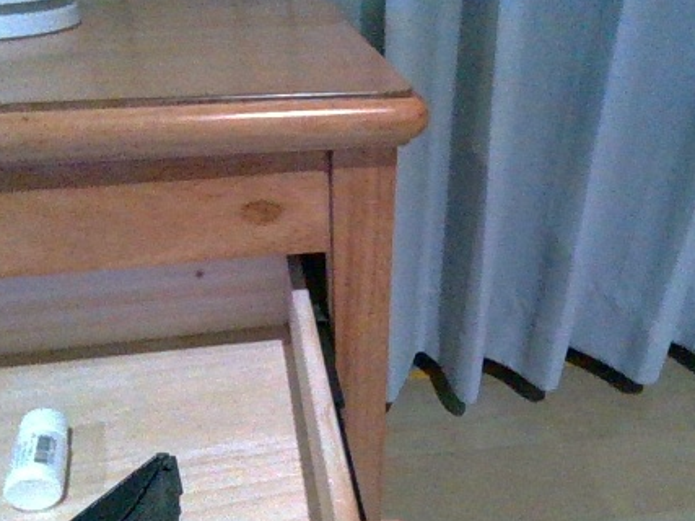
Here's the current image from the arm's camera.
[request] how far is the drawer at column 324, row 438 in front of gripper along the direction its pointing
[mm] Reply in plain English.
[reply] Roughly 168 millimeters ahead of the tips.
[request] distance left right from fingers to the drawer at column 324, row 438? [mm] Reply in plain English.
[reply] 38 millimeters to the left or so.
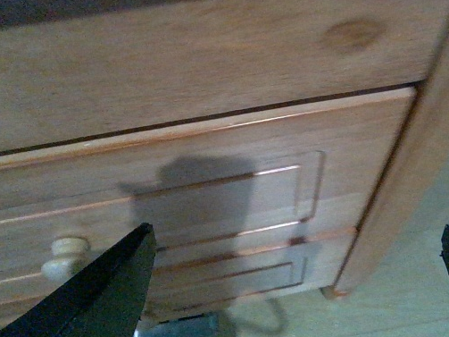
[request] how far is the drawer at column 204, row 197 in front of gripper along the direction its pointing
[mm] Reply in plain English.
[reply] Roughly 84 millimeters ahead of the tips.
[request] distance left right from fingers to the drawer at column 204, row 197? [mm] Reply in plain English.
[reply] 42 millimeters to the left or so.
